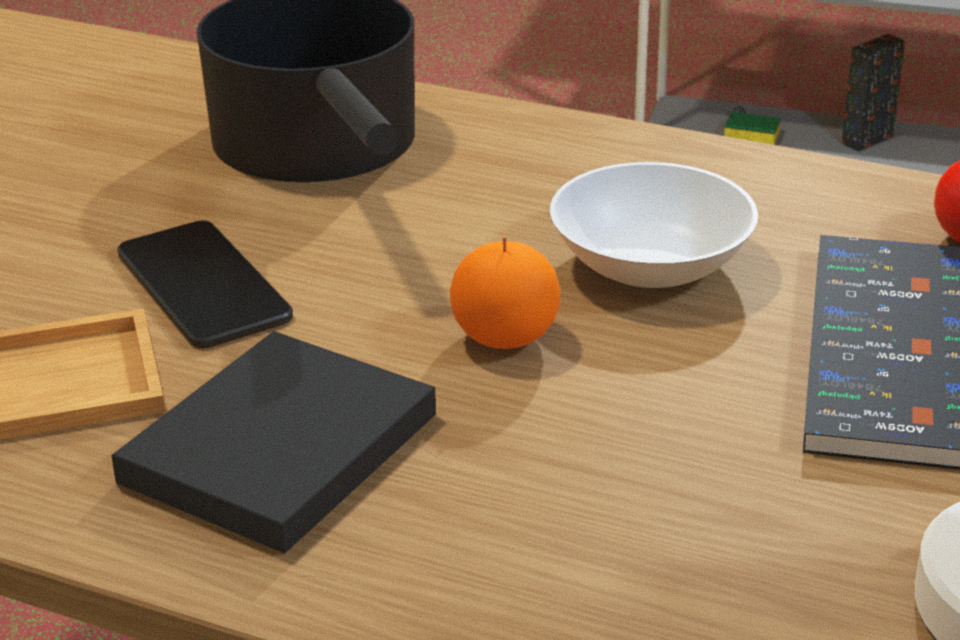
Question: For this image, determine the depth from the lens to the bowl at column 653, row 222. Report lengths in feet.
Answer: 4.2 ft

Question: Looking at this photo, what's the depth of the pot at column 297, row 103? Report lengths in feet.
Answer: 4.3 ft

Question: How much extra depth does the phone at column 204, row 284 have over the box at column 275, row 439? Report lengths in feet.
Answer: 0.6 ft

